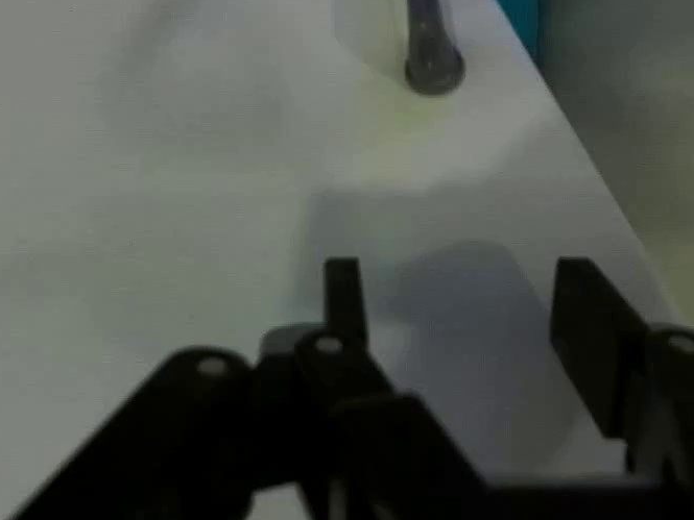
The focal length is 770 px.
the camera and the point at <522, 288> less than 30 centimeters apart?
yes
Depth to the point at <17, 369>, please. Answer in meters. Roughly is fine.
0.22 meters
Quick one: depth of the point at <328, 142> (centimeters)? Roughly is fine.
22 centimeters
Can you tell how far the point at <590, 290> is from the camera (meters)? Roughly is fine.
0.15 meters
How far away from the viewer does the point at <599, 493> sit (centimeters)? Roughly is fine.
10 centimeters
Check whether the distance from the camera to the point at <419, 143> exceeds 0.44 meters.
no
